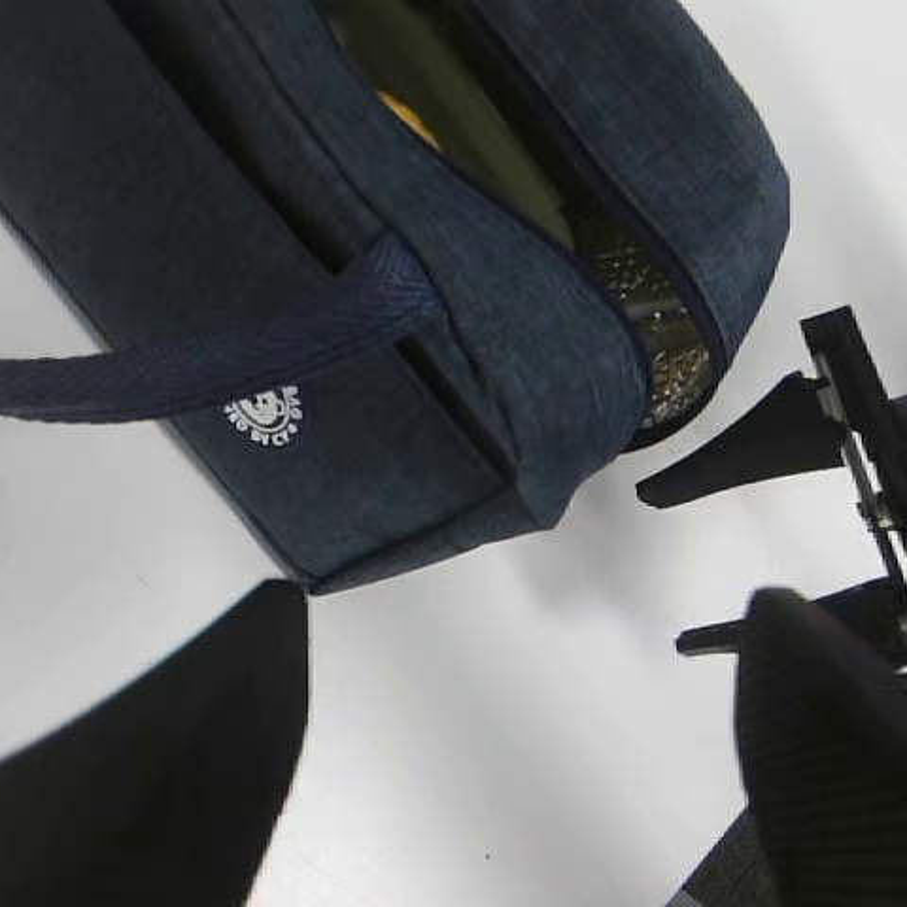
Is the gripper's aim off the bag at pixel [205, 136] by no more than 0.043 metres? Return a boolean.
false
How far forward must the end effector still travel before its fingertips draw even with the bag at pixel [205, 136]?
149 millimetres
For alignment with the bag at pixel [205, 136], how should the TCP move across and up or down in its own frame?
83 millimetres left, then 55 millimetres up
